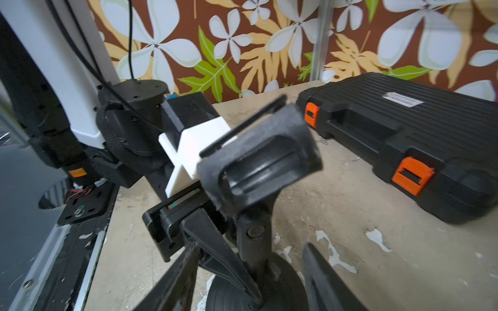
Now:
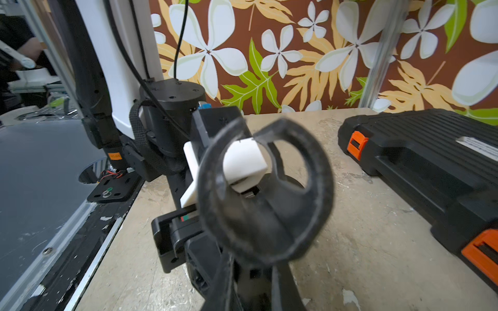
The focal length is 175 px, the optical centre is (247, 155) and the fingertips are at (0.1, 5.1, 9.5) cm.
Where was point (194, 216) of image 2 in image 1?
[182, 201]
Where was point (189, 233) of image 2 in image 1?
[180, 215]
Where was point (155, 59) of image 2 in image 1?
[107, 61]
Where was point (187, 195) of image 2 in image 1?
[171, 184]
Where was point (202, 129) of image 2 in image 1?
[174, 117]
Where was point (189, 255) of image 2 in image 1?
[186, 233]
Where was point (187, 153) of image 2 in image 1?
[164, 144]
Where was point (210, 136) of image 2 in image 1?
[182, 121]
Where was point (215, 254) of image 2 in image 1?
[209, 226]
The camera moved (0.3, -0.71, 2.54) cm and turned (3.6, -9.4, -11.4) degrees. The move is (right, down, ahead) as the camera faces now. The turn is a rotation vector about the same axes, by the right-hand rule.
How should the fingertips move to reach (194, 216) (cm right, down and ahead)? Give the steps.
Match in image 1: (182, 201)
Lens distortion: small
With the camera's turn undone = (182, 201) rotated by (-3.6, 9.4, 11.4) degrees = (204, 200)
Shift in y = 200 - 216 = -16 px
Pixels from centre = 200 - 155 = 45 px
Depth = (focal length · move down - pixels from centre · move ahead) / shift = (175 · (-0.71) - 45 · 2.54) / (-16) = (-124.25 - 114.3) / (-16) = -238.55 / (-16) = 14.9 cm
Right of the camera ≈ -4.5 cm
Down from the camera ≈ 4.9 cm
From the fingertips = (right, down, depth) - fingertips = (-4.5, 4.9, 14.9) - (0.1, 5.1, 9.5) = (-4.6, -0.2, 5.4) cm
Between the fingers? no
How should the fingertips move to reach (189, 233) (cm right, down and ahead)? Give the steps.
Match in image 1: (180, 215)
Lens distortion: small
With the camera's turn undone = (180, 215) rotated by (-3.6, 9.4, 11.4) degrees = (199, 213)
Shift in y = 213 - 233 = -20 px
Pixels from centre = 213 - 155 = 58 px
Depth = (focal length · move down - pixels from centre · move ahead) / shift = (175 · (-0.71) - 58 · 2.54) / (-20) = (-124.25 - 147.32) / (-20) = -271.57 / (-20) = 13.6 cm
Right of the camera ≈ -4.5 cm
Down from the camera ≈ 5.7 cm
From the fingertips = (right, down, depth) - fingertips = (-4.5, 5.7, 13.6) - (0.1, 5.1, 9.5) = (-4.6, 0.6, 4.1) cm
Between the fingers? no
